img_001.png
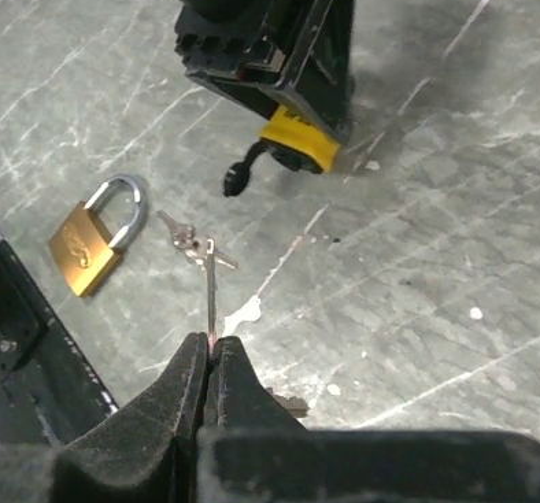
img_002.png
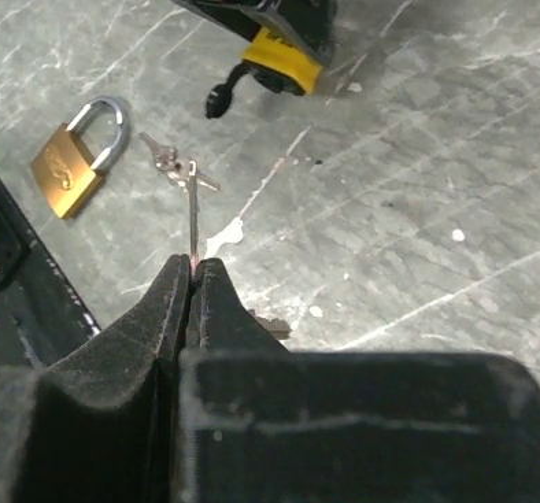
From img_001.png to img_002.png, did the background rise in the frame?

yes

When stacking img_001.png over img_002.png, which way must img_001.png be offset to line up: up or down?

up

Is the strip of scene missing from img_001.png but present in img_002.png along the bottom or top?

bottom

